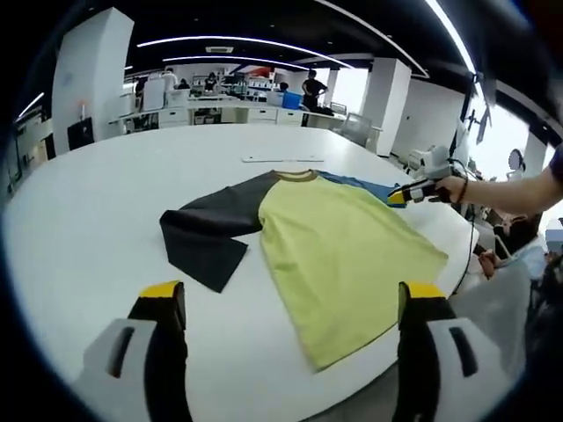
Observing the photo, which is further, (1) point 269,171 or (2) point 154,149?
(2) point 154,149

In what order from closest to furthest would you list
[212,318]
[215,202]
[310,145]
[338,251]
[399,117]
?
[212,318] < [338,251] < [215,202] < [310,145] < [399,117]

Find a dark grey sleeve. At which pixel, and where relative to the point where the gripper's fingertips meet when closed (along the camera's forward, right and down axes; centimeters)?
[212, 234], offset (14.3, -11.6, -0.9)

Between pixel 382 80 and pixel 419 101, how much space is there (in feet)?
4.222

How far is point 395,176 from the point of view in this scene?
696mm

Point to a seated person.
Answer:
(520, 251)

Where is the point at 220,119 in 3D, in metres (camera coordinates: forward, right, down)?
(4.160, -1.783, -2.273)

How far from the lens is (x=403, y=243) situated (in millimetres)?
325

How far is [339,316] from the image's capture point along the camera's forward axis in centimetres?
19.3

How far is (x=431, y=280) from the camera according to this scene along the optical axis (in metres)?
0.251

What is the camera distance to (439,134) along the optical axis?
325.2 centimetres

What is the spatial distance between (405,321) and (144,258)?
0.999 feet

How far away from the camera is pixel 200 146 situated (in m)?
0.599

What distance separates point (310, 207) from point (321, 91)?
167.80 inches

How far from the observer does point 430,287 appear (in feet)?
0.265

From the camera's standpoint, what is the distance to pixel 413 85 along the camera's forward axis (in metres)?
3.484

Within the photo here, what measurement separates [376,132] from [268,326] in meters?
4.112

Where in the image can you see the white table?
(106,211)

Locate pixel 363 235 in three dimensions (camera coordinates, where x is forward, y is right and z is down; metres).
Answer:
(0.329, 0.140, 0.052)

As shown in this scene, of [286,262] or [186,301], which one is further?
[286,262]

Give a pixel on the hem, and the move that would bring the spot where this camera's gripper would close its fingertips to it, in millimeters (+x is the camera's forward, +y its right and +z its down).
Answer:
(325, 352), offset (29, 42, 107)
